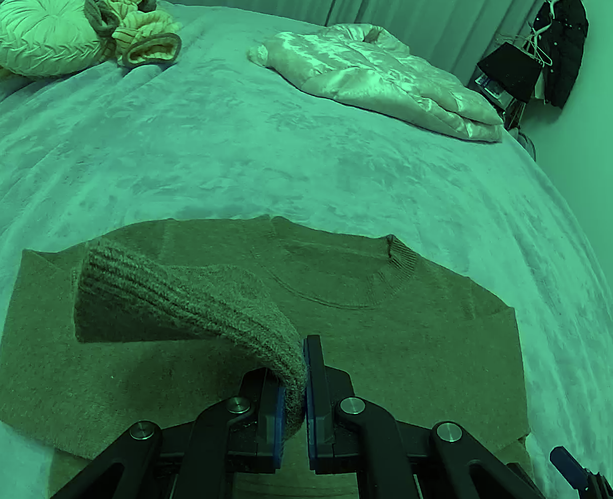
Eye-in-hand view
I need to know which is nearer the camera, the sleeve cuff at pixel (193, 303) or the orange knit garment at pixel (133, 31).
the sleeve cuff

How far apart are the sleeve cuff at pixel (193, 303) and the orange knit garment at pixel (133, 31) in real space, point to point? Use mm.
731 millimeters

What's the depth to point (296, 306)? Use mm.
253 millimeters

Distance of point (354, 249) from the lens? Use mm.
312 millimeters

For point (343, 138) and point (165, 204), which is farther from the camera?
point (343, 138)

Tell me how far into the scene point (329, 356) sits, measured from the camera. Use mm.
229 millimeters

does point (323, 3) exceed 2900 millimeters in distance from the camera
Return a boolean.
false

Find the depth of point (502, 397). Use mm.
238 millimeters

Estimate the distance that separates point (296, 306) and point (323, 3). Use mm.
1661 millimeters

